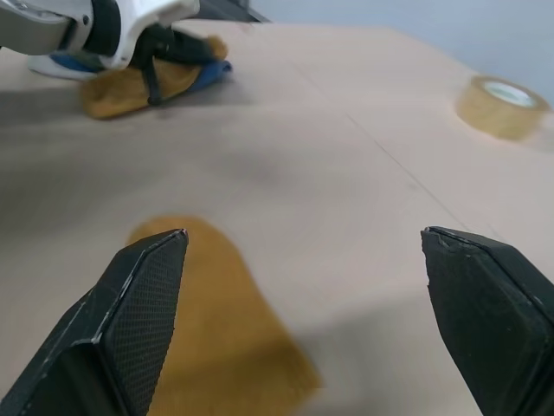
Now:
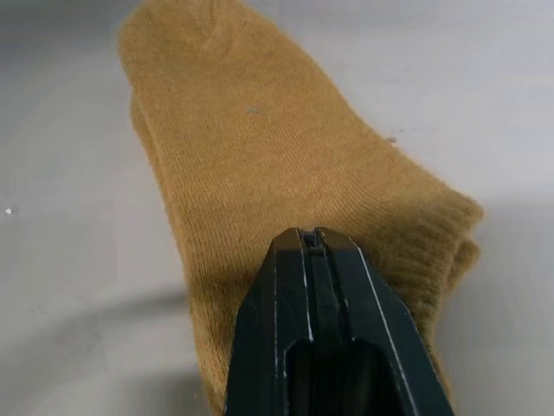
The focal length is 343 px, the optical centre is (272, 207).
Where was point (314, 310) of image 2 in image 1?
on the gripper
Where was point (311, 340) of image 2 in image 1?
on the gripper
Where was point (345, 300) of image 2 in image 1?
on the gripper
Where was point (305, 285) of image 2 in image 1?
on the gripper
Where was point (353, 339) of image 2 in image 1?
on the gripper
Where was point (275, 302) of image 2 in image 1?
on the gripper
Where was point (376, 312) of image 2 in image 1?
on the gripper
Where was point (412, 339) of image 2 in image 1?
on the gripper
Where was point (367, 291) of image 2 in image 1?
on the gripper
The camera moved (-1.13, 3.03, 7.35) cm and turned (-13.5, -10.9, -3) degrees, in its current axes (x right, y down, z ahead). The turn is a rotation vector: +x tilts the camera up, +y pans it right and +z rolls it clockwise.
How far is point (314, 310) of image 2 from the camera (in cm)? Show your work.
In image 1: it moves with the camera, so can't triangulate
Estimated depth: about 6.2 cm
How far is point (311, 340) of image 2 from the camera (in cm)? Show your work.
In image 1: it moves with the camera, so can't triangulate
Estimated depth: about 5.7 cm
